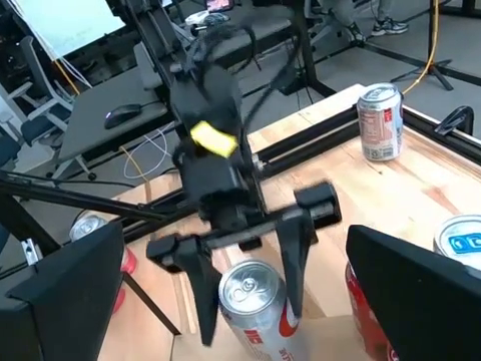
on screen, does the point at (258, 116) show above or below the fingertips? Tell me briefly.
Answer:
In the photo, the point at (258, 116) is above the fingertips.
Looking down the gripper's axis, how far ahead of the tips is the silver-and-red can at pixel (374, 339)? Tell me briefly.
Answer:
Still 122 millimetres.
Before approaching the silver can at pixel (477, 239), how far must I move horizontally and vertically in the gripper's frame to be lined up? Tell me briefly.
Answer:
Shift 176 millimetres to the right and 63 millimetres down.
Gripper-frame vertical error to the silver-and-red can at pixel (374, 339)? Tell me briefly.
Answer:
The gripper should go 175 millimetres down.
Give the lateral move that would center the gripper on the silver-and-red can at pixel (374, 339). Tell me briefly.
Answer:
Close to 131 millimetres to the right.
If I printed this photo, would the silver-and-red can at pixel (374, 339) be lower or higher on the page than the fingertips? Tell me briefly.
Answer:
The silver-and-red can at pixel (374, 339) is lower in the photo.
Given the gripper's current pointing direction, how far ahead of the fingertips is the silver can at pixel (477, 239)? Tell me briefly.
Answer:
Still 103 millimetres.
